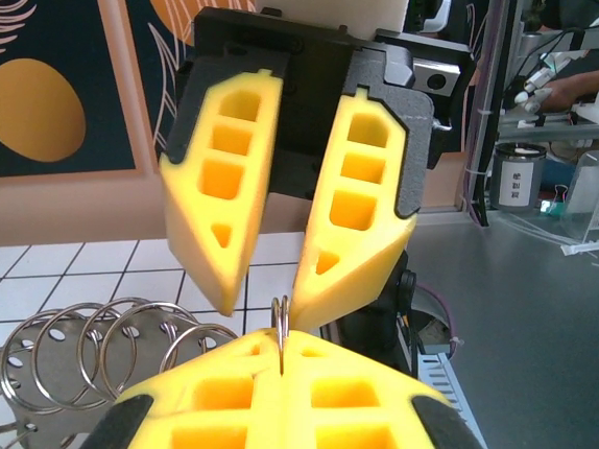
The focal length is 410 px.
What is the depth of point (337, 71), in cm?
13.5
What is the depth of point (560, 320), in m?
0.521
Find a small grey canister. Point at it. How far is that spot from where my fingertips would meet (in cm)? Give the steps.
Where the fingertips would meet: pixel (278, 351), depth ≈ 9.4 cm
Small grey canister: pixel (519, 162), depth ≈ 70.6 cm
Forward = object depth − fingertip depth = 70.6 − 9.4 = 61.2 cm
Right of the fingertips ≈ 42.4 cm
Down from the fingertips ≈ -10.0 cm
Distance = √(forward² + right² + down²) = √(61.2² + 42.4² + (-10.0)²) = 75.1 cm
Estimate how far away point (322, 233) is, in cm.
9.9
